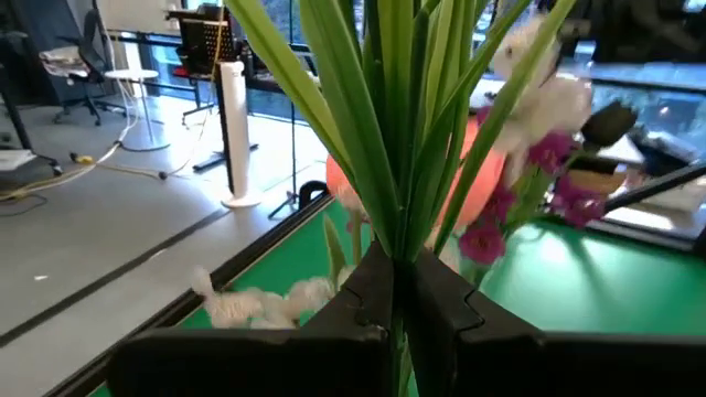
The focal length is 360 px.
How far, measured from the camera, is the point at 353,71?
0.088 meters

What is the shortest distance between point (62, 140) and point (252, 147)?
5.462 feet

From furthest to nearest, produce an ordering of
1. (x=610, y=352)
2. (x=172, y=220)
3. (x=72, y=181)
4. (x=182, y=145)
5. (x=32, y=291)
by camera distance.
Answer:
1. (x=182, y=145)
2. (x=72, y=181)
3. (x=172, y=220)
4. (x=32, y=291)
5. (x=610, y=352)

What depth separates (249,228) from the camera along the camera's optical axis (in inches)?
88.27

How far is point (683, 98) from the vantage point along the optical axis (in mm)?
2794

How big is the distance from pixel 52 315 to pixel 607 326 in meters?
1.993

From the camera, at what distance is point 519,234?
72.0 cm

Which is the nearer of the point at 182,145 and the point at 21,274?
the point at 21,274

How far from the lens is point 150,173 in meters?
2.790

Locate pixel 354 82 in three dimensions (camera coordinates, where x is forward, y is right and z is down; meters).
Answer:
(0.089, 0.000, -0.030)

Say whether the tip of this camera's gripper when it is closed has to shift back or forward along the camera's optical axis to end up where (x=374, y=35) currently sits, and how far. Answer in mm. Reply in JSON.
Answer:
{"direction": "back", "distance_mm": 19}

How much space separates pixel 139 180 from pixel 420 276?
121.72 inches

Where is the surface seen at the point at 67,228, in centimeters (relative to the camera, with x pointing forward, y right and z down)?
(209.3, -171.1, 15.7)

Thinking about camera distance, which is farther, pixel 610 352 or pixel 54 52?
pixel 54 52

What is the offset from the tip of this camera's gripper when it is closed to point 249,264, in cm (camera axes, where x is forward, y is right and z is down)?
(47.5, -18.5, 8.2)

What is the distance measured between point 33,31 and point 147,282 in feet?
10.432

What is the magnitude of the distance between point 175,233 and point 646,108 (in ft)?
12.071

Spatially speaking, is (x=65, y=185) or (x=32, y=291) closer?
(x=32, y=291)

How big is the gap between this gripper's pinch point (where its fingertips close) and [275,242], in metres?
0.551

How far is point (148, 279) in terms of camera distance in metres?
1.772

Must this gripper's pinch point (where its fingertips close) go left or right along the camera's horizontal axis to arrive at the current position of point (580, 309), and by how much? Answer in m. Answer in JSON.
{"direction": "right", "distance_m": 0.334}

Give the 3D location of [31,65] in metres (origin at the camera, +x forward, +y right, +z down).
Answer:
(3.367, -3.093, -1.302)

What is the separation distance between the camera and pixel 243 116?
2.273 m

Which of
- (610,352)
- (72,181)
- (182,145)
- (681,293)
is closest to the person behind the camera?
(610,352)

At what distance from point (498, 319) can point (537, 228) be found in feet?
2.538

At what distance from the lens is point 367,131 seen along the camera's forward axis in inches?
3.63

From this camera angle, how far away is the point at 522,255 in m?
0.660
